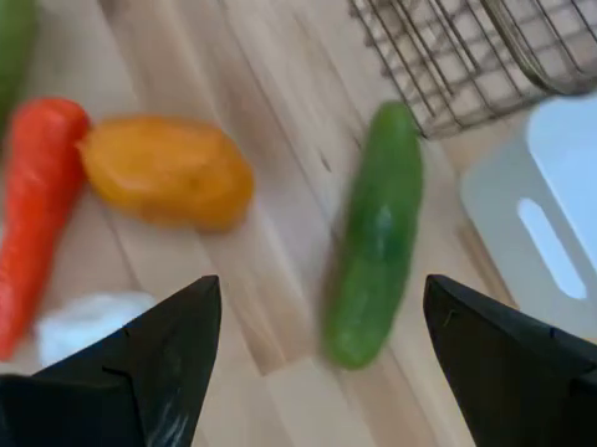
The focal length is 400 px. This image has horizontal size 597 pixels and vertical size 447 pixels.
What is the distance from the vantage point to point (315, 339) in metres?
0.242

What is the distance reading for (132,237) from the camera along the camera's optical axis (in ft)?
0.783

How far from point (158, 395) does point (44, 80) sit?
260 mm

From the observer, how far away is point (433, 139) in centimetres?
28.2

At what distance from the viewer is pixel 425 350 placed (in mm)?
251

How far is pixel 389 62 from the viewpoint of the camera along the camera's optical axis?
28.9 cm

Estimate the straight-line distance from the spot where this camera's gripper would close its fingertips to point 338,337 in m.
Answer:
0.118

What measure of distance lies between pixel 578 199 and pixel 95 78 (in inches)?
13.31

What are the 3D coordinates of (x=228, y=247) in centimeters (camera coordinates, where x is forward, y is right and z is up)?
(24.6, -4.3, -1.5)

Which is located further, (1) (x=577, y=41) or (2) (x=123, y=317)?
(1) (x=577, y=41)

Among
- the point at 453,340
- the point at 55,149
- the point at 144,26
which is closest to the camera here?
the point at 453,340

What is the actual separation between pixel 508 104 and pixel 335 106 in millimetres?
128

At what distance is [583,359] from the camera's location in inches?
2.49

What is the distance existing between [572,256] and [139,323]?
0.710 ft

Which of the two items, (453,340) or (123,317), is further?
(123,317)

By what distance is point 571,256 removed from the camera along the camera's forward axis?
21.0 centimetres

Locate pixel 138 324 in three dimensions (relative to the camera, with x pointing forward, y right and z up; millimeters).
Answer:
(74, -30, -19)

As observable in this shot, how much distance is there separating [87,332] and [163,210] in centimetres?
6.7

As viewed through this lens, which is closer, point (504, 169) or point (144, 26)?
point (504, 169)

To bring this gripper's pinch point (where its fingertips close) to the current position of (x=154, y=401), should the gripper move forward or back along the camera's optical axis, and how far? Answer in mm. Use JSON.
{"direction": "back", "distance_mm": 45}

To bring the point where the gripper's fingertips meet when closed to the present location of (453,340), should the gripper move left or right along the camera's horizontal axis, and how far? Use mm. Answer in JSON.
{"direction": "right", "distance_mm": 28}

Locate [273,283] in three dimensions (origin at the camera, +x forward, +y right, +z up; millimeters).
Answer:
(246, -16, -37)

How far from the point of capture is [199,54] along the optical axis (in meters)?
0.269

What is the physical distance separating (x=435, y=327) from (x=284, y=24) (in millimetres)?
251

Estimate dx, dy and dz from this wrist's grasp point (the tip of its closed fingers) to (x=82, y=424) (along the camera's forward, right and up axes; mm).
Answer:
(-64, -32, -4)

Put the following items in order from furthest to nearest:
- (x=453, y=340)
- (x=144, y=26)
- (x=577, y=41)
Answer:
(x=577, y=41), (x=144, y=26), (x=453, y=340)

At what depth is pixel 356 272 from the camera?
0.732 feet
